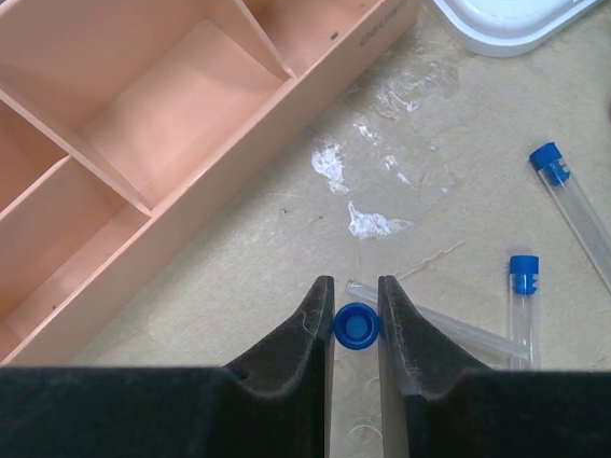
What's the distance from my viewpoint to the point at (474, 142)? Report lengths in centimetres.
22.2 centimetres

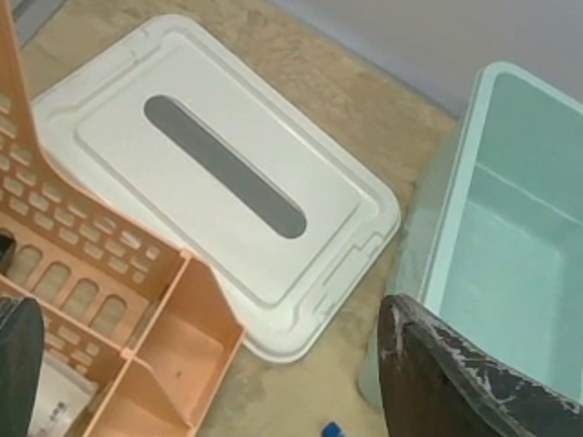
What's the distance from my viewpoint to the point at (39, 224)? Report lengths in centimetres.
55.5 centimetres

